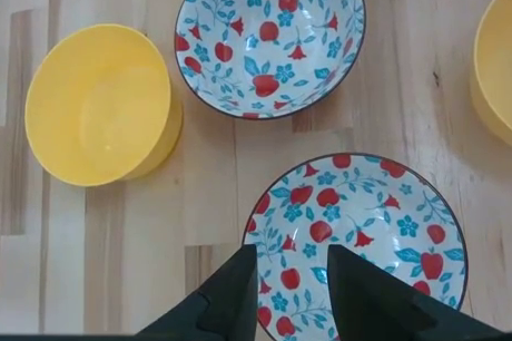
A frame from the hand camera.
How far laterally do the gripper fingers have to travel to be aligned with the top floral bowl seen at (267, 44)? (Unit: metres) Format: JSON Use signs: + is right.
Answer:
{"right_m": -0.003}
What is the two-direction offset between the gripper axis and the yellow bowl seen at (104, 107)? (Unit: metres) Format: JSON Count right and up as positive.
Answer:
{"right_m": -0.141, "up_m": 0.018}
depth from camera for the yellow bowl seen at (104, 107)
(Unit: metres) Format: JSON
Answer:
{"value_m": 0.304}
